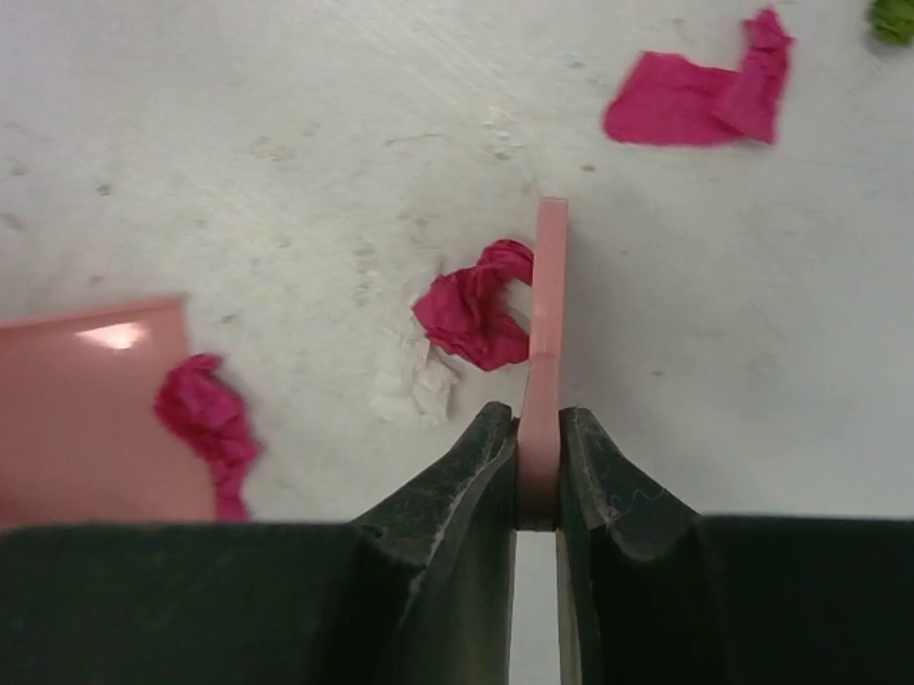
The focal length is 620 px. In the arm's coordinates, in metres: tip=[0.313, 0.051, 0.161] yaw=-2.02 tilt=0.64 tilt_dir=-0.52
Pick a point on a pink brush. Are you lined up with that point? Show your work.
Pink brush: pixel (537, 421)
Where the gripper would land, going straight down: (522, 305)
Gap right in the picture: about -0.001 m
Gap up in the picture: about 0.009 m (measured parallel to the ground, though from here the point appears below the landing spot)
Picture right, in the arm's axes = (cos(yaw), sin(yaw)) = (cos(-2.02), sin(-2.02)) = (-0.434, -0.901)
Picture up, in the arm's axes = (-sin(yaw), cos(yaw)) = (0.901, -0.434)
Move = gap right * picture right + gap up * picture up = -0.001 * (-0.434, -0.901) + 0.009 * (0.901, -0.434) = (0.009, -0.003) m
New position = tip + move = (0.313, 0.051) + (0.009, -0.003) = (0.322, 0.048) m
Distance to move = sqrt(0.009^2 + (-0.003)^2) = 0.009 m
Lined up (within 0.02 m)? 0.009 < 0.02, so yes
